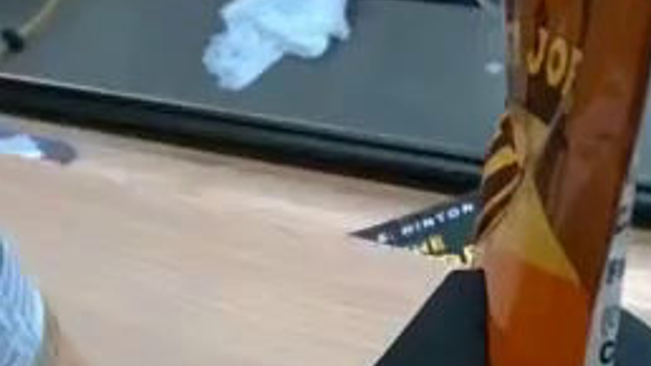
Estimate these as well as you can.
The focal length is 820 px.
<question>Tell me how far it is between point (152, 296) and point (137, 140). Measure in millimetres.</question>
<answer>328 millimetres.</answer>
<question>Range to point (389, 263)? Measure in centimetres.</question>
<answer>25.1 centimetres.</answer>
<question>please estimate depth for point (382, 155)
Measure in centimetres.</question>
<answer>49.0 centimetres.</answer>
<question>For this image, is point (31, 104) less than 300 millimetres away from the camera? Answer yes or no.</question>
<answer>No.</answer>
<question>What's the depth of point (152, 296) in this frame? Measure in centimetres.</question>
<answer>26.2 centimetres.</answer>
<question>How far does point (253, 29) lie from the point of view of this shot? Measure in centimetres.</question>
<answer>218.6 centimetres.</answer>
